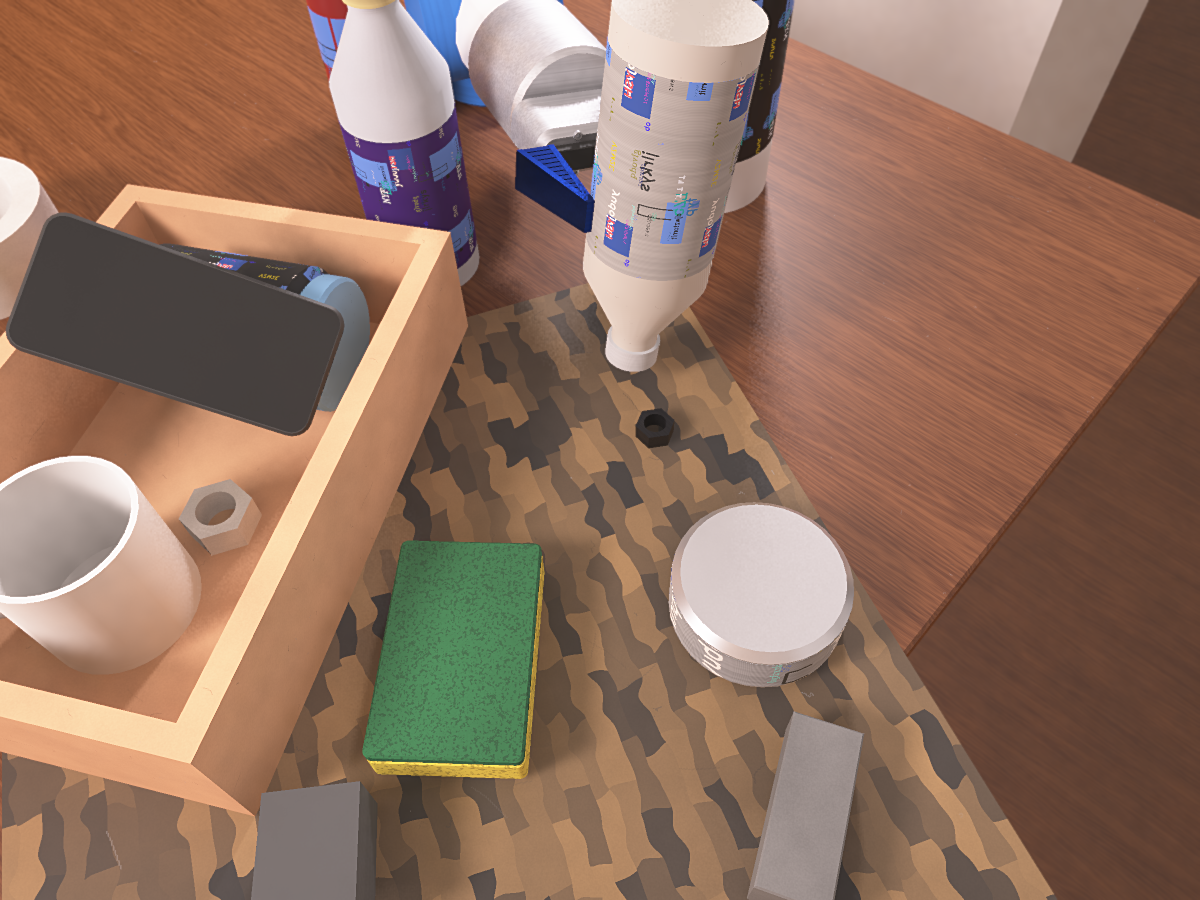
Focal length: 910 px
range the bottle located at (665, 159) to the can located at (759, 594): 199 millimetres
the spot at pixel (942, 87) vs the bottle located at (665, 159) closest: the bottle located at (665, 159)
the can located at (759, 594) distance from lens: 420 millimetres
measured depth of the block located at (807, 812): 373 millimetres
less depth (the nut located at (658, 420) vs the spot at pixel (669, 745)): the spot at pixel (669, 745)
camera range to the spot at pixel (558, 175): 450 millimetres
